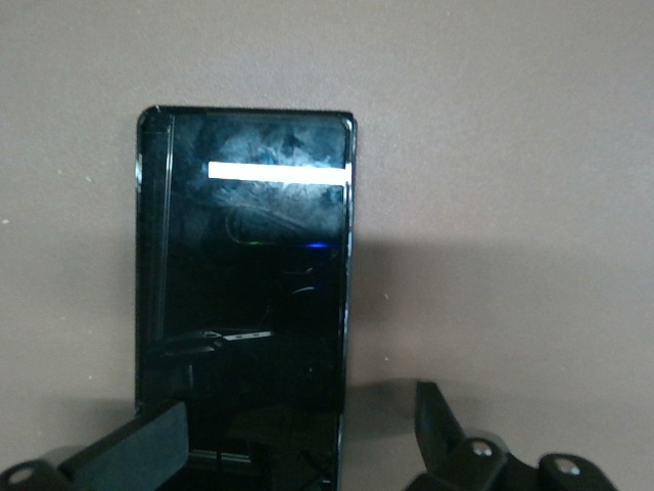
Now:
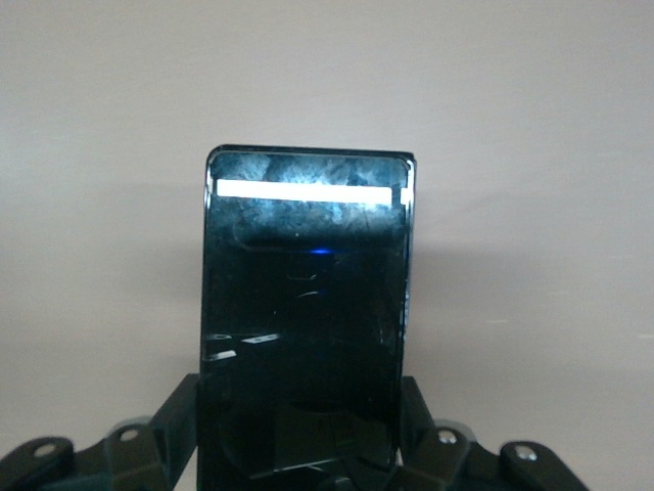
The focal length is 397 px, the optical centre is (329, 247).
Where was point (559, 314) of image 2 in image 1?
[80, 217]
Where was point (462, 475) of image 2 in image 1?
on the gripper
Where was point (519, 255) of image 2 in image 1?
[16, 126]
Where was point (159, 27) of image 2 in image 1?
out of view
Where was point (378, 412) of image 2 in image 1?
moved
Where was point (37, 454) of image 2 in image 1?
on the gripper
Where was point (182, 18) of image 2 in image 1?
out of view
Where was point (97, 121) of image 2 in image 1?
out of view
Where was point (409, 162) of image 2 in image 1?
moved
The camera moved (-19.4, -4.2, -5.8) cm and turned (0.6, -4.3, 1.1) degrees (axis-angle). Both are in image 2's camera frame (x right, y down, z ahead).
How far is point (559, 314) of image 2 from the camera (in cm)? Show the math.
In image 1: (80, 217)
Lens distortion: small
With the camera's turn undone = (80, 217) rotated by (-0.6, 4.3, -1.1) degrees = (119, 227)
Disparity in x = 119 − 559 = -440 px
Pixels from centre = 119 − 329 = -210 px
Depth = (focal length × move right − pixels from centre × move ahead) / disparity = (397 × (-19.4) − (-210) × (-5.8)) / (-440) = (-7701.8 − 1218) / (-440) = -8919.8 / (-440) = 20.3 cm
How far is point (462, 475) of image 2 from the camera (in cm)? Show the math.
In image 1: it moves with the camera, so can't triangulate
Depth by eye ≈ 9.6 cm
